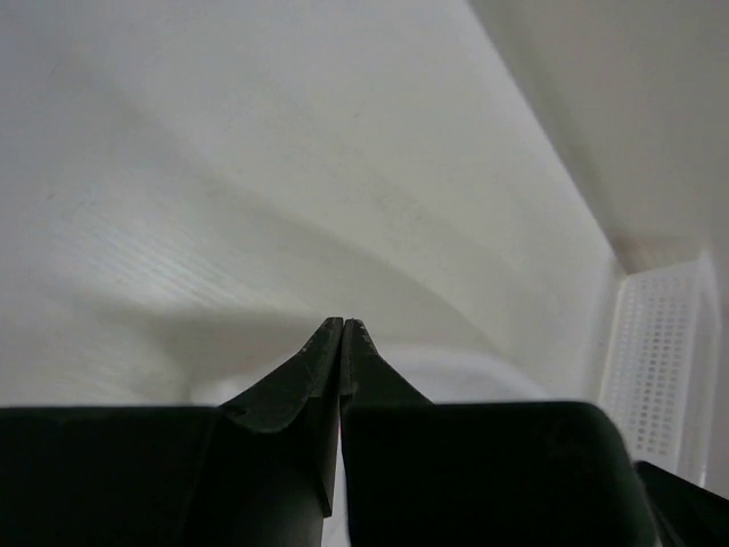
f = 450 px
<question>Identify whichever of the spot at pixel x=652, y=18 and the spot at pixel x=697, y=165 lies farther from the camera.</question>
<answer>the spot at pixel x=697, y=165</answer>
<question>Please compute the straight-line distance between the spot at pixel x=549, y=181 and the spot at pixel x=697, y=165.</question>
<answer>165 mm</answer>
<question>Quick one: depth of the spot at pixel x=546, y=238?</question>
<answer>498 mm</answer>
